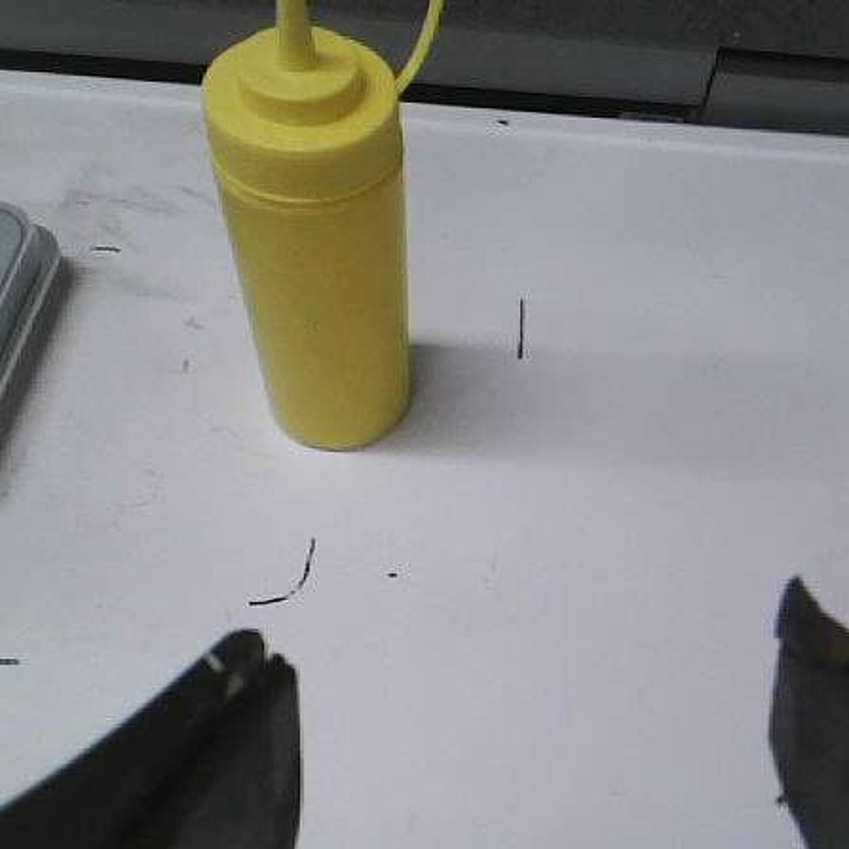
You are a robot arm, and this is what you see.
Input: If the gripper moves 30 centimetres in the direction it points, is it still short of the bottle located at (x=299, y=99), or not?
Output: no
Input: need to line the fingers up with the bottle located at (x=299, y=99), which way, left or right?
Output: left
